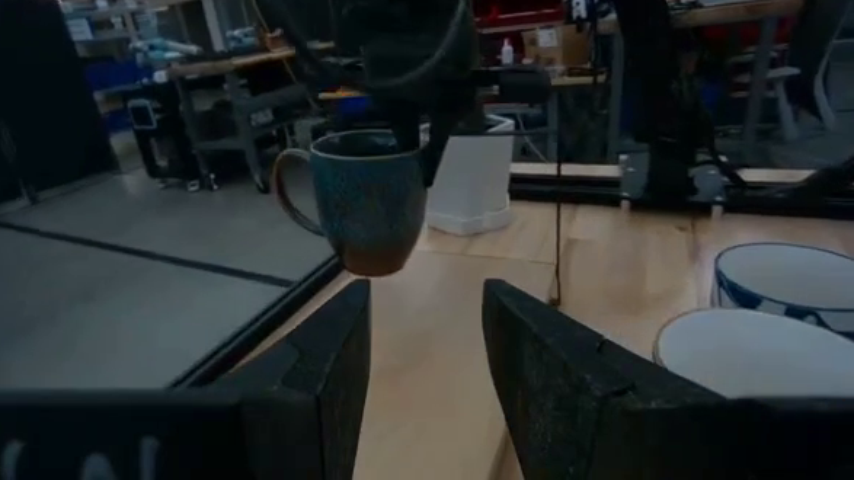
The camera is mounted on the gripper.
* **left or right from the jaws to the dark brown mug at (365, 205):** Left
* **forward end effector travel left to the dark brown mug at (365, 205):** 26 cm
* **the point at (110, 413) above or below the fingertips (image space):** Below
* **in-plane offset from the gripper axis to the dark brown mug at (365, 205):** Left: 3 cm and down: 6 cm
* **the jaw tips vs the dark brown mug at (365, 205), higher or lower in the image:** Lower
